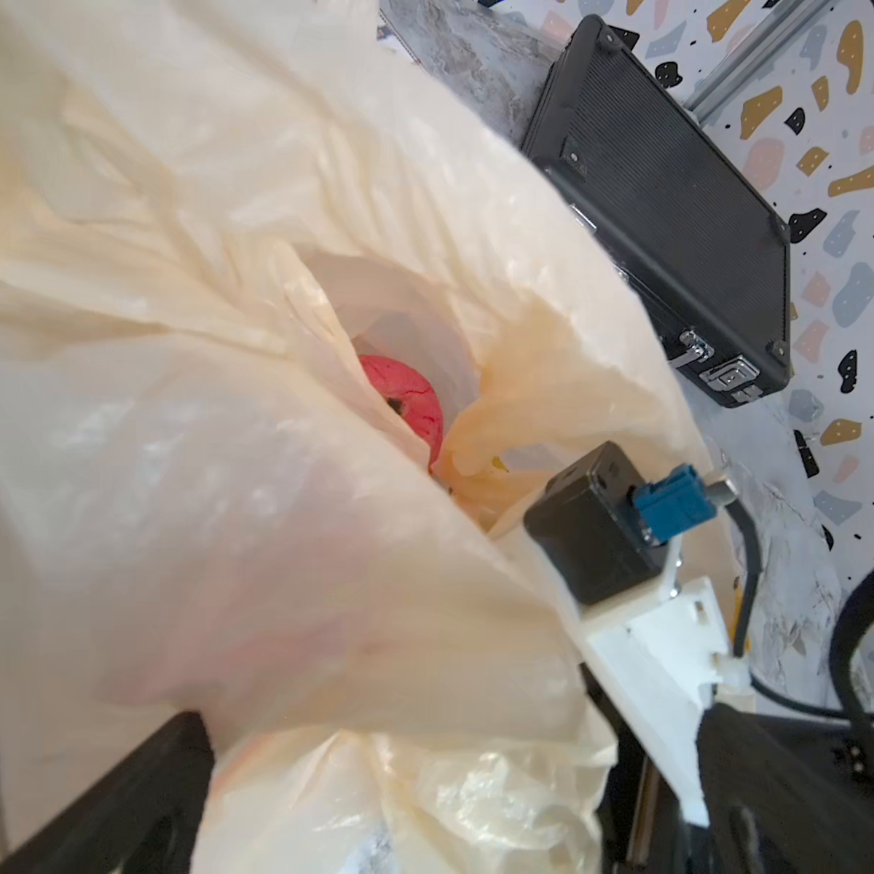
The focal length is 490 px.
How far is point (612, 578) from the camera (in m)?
0.119
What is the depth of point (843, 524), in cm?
55.9
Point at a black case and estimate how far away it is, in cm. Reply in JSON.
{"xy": [693, 238], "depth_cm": 41.2}
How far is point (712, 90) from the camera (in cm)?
62.6
